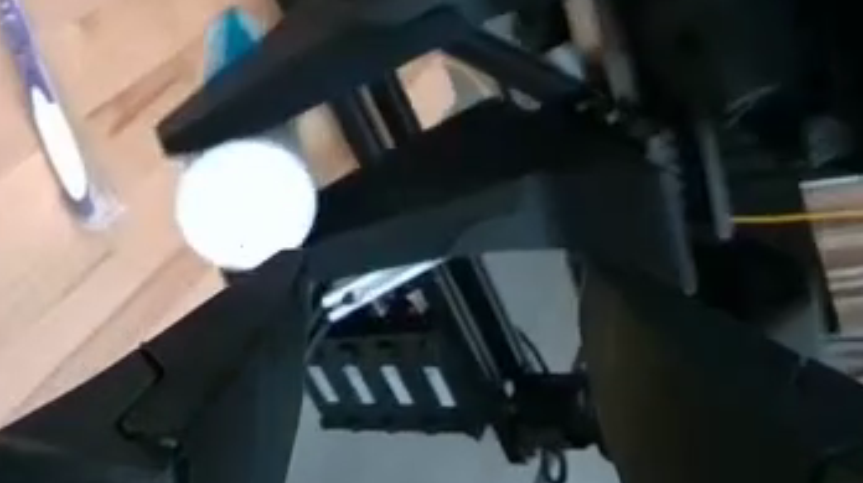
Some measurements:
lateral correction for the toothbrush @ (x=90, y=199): left
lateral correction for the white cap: left: 3.0 cm
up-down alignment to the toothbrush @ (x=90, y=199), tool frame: down: 11.7 cm
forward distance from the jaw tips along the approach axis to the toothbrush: 29.5 cm
